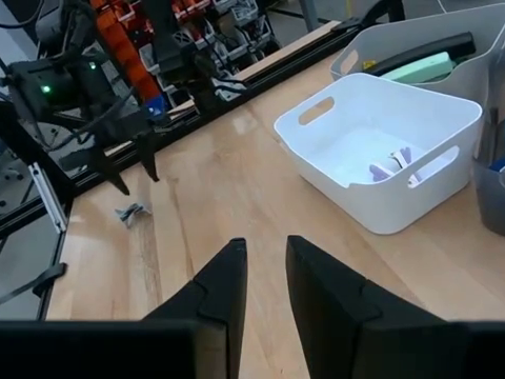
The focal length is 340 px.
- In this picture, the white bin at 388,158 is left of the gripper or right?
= right
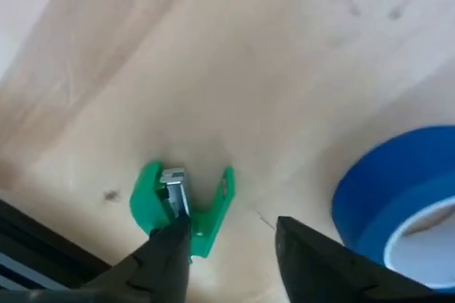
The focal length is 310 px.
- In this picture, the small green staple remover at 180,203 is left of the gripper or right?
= left
